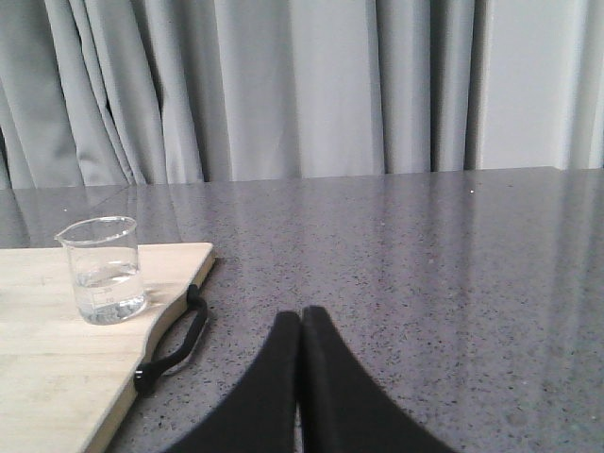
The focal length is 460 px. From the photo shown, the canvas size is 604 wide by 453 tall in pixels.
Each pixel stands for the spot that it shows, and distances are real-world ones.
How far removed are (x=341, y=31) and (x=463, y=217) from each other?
1.104 ft

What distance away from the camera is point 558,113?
2.248 ft

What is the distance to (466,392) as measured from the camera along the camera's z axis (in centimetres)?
25.2

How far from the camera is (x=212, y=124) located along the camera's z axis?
74.3cm

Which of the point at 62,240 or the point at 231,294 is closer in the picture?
the point at 62,240

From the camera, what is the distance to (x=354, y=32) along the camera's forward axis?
2.204 ft

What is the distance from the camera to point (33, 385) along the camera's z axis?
251 mm

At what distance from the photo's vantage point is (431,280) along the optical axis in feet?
1.240

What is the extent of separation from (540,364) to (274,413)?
0.824ft

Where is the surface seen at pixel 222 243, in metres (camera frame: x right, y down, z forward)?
(-0.088, 0.029, 0.486)

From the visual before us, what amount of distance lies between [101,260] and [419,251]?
0.275 metres

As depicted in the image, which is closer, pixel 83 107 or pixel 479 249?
pixel 479 249

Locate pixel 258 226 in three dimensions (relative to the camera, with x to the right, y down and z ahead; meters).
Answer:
(-0.055, 0.011, 0.535)

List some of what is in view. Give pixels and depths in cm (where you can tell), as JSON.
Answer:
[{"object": "small clear glass beaker", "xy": [102, 271]}, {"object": "black strap handle", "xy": [192, 335], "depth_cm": 30.2}]

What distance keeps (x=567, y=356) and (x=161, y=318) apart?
257mm

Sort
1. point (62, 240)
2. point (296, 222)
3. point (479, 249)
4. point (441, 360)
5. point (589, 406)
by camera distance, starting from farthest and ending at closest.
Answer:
point (296, 222) > point (479, 249) > point (62, 240) > point (441, 360) > point (589, 406)

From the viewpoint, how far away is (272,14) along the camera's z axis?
2.248 feet

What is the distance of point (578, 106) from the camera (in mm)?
663
